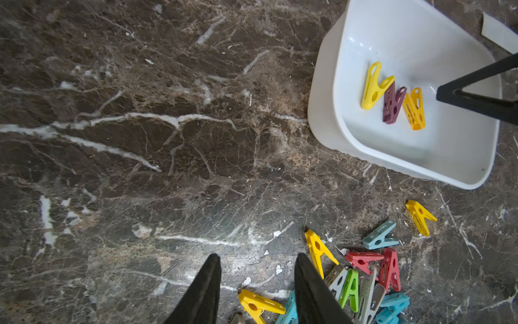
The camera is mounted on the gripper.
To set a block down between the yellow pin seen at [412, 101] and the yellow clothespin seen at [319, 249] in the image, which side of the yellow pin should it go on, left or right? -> Left
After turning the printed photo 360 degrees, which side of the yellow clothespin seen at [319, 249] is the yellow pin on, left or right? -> Right
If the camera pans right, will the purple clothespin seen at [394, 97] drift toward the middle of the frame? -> Yes
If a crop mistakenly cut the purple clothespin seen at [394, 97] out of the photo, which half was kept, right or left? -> Left
